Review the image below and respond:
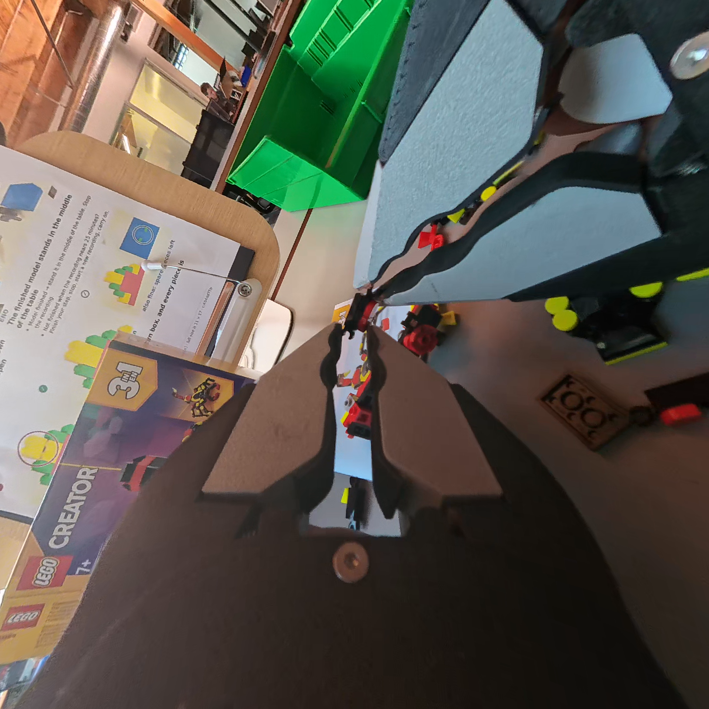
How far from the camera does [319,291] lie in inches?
12.18

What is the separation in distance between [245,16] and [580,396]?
23.335 ft

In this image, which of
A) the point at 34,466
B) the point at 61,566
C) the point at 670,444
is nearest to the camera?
the point at 670,444

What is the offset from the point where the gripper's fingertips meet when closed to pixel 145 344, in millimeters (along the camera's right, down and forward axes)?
(-137, 8, 44)

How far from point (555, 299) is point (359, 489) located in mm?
138

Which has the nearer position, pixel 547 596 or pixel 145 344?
pixel 547 596

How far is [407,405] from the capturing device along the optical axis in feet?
0.28

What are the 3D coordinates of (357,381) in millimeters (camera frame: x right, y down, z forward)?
(2, 19, 209)

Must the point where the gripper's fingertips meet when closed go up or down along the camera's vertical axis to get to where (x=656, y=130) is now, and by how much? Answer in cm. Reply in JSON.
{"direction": "up", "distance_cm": 3.3}

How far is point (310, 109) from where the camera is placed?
47.2 centimetres

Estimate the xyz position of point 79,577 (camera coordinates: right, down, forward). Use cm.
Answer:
(-16.9, 13.7, 18.3)

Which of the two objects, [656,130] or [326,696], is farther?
[656,130]

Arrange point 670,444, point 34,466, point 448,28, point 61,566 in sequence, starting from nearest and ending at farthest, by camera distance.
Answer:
point 448,28
point 670,444
point 61,566
point 34,466

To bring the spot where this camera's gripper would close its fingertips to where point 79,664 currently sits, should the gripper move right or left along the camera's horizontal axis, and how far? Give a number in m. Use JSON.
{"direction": "left", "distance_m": 0.039}

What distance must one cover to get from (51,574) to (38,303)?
8.20 inches

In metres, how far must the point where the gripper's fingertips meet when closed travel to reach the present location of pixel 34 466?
0.30

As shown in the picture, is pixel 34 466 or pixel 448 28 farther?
pixel 34 466

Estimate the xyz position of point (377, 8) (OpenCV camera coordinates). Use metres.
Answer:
(0.023, -0.358, 0.308)

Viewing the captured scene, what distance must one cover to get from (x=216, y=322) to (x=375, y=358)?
0.21 metres

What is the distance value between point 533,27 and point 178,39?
7.32 m

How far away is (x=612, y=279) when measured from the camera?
82 mm

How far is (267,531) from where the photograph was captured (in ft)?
0.19

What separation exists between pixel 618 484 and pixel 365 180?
11.51 inches

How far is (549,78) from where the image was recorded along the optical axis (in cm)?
6.5

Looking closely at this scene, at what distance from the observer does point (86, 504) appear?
0.585 feet

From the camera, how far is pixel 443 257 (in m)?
0.11

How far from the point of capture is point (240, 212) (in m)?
0.28
